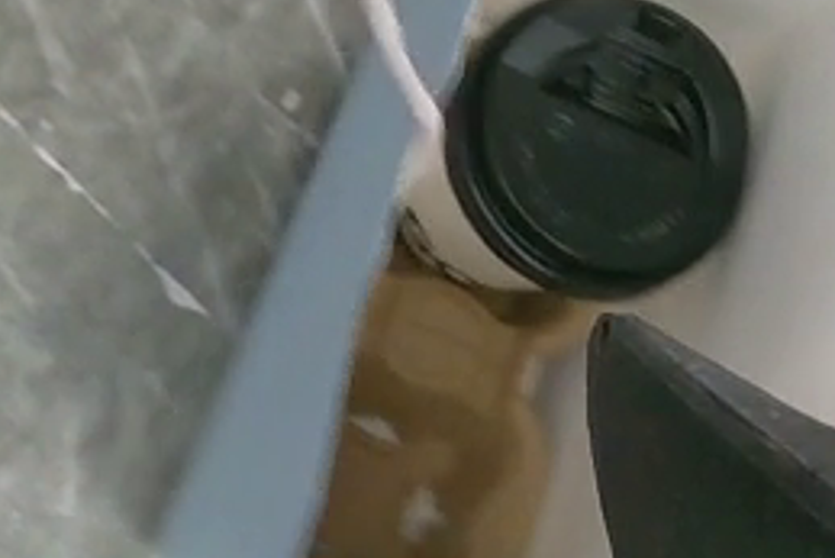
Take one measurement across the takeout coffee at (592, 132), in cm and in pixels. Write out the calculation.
Actual size ≈ 7.7 cm
Edge pixels: (529, 6), (665, 277)
Apparent size = sqrt((665 - 529)^2 + (277 - 6)^2) = 303 px
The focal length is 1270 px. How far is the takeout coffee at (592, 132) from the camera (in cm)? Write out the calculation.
Depth = focal length * actual size / apparent size = 1270 * 7.7 / 303 = 32.3 cm
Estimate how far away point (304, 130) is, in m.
0.497
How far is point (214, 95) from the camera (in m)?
0.485
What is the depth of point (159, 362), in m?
0.465
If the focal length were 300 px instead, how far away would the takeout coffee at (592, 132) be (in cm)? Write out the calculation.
Depth = focal length * actual size / apparent size = 300 * 7.7 / 303 = 7.6 cm
